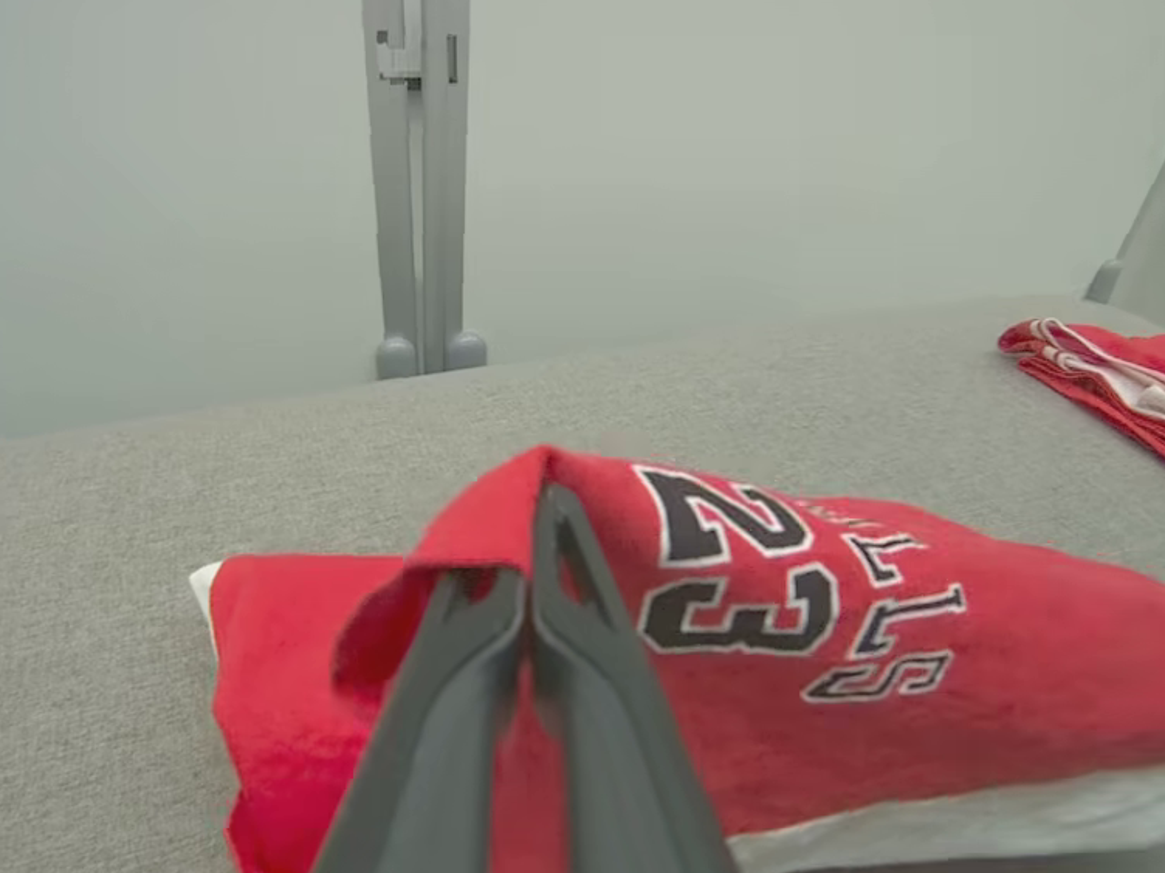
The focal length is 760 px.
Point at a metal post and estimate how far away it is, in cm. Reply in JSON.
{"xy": [422, 154], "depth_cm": 63.9}
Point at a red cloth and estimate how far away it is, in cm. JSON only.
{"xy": [982, 666], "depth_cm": 13.9}
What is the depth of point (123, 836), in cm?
21.2
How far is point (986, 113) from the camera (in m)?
0.797
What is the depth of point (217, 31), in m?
0.542
